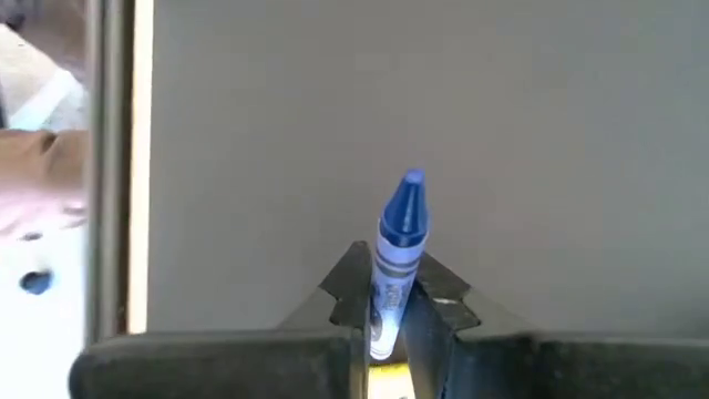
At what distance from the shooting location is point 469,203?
0.211 meters

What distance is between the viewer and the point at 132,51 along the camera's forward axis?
22.4 centimetres

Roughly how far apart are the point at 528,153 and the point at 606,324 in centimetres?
10.7

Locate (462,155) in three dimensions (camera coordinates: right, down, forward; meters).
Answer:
(0.065, -0.025, 0.213)

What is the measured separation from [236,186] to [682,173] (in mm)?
260

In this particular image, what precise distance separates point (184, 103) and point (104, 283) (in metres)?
0.118

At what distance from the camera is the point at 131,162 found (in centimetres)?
22.2

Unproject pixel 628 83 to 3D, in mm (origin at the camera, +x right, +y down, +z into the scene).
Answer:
(161, -67, 209)

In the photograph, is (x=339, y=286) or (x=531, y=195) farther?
(x=531, y=195)

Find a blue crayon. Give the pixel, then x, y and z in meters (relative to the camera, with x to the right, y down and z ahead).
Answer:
(399, 227), at (0.010, 0.006, 0.074)

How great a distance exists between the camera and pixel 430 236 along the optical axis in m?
0.212

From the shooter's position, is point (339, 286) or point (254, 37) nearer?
point (339, 286)

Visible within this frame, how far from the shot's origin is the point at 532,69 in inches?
8.35

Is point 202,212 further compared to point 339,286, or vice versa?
point 202,212

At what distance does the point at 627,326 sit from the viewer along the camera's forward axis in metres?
0.204

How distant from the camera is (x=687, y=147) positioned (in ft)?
0.676

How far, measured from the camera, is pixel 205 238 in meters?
0.219

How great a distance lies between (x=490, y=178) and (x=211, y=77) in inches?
7.08
